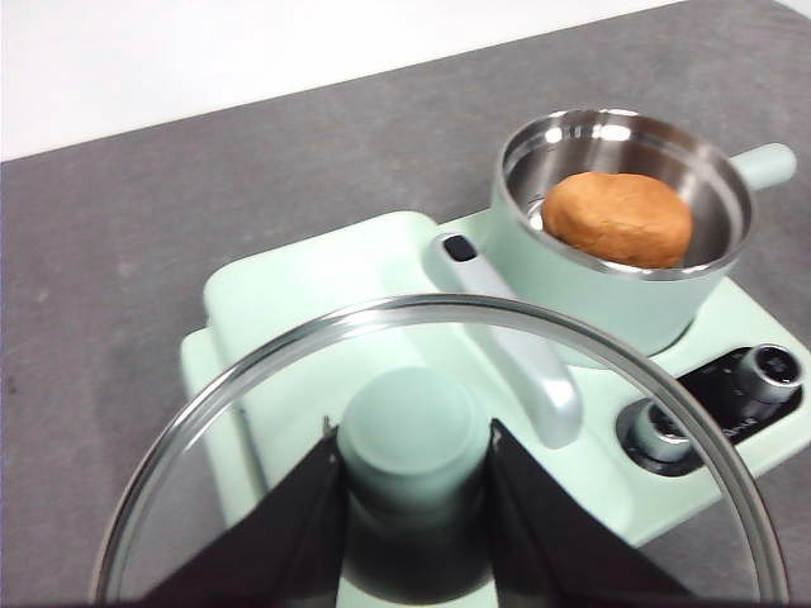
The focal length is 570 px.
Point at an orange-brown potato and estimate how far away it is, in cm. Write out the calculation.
Position in the image: (619, 218)
Edge pixels: (554, 184), (688, 248)
Size in the image = √((688 − 554)² + (248 − 184)²) = 148 px
True size ≈ 8.9 cm
Distance from the camera = focal length × true size ÷ size in the image = 570 × 8.9 ÷ 148 = 34.3 cm
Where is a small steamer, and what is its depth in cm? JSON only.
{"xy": [621, 272], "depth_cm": 31.0}
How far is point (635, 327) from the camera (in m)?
0.345
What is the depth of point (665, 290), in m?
0.318
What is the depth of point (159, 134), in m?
0.605
